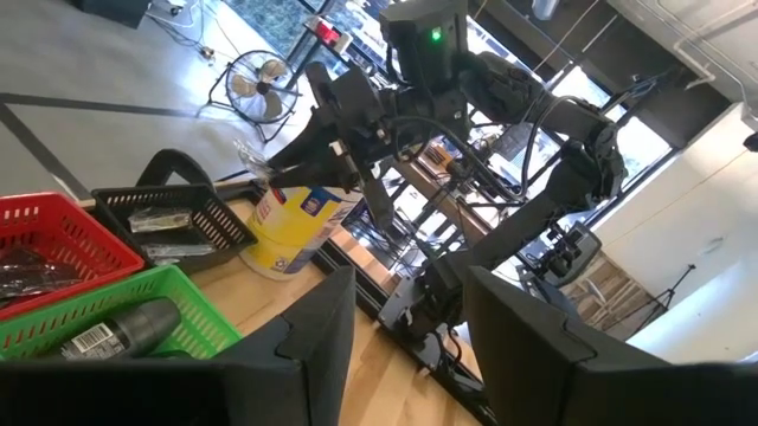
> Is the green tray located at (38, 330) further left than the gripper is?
Yes.
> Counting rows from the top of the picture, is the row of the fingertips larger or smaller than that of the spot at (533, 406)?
The row number is smaller for the fingertips.
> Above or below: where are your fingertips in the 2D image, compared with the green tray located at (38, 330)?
In the 2D image, the fingertips are above the green tray located at (38, 330).
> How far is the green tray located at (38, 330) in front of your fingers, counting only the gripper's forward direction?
Roughly 12.7 cm ahead of the tips.
